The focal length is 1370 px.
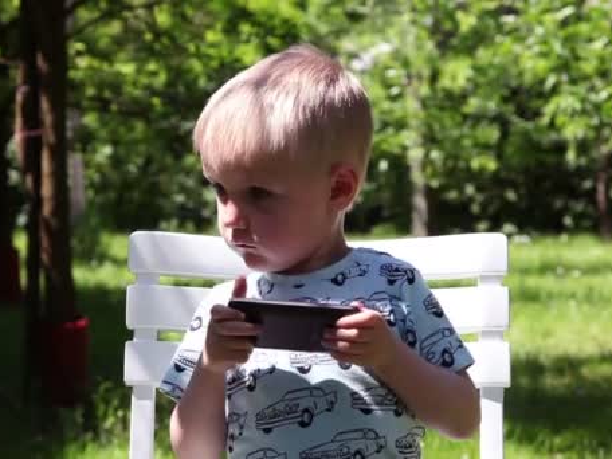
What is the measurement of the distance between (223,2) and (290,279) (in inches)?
177

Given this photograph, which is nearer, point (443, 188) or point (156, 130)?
point (156, 130)

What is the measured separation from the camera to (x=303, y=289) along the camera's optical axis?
2116mm

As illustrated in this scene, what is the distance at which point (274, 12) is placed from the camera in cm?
652

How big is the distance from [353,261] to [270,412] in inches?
10.7

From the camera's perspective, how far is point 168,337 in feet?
22.8

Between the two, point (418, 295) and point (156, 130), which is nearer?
point (418, 295)

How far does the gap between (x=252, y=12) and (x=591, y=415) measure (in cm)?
254

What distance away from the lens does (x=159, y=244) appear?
249 centimetres

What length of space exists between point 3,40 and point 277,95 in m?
5.87

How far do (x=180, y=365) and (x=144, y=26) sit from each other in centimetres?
499

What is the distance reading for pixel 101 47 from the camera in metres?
7.39

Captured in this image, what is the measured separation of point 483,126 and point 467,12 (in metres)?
2.30

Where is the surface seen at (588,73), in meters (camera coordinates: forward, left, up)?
(9.26, -1.91, 1.06)

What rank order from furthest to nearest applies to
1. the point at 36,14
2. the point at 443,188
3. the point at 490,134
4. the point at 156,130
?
the point at 443,188
the point at 490,134
the point at 156,130
the point at 36,14

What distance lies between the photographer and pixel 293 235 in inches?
79.8

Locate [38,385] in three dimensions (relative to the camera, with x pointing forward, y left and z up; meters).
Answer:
(5.43, 1.06, -0.62)

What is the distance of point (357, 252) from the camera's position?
216 cm

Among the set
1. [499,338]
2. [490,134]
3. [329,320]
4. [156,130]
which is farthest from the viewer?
[490,134]

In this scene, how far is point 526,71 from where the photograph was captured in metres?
12.1

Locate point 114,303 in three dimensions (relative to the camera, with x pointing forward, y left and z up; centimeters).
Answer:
(858, 119, -46)

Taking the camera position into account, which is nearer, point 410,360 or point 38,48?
point 410,360

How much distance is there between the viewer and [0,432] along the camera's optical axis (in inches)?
198
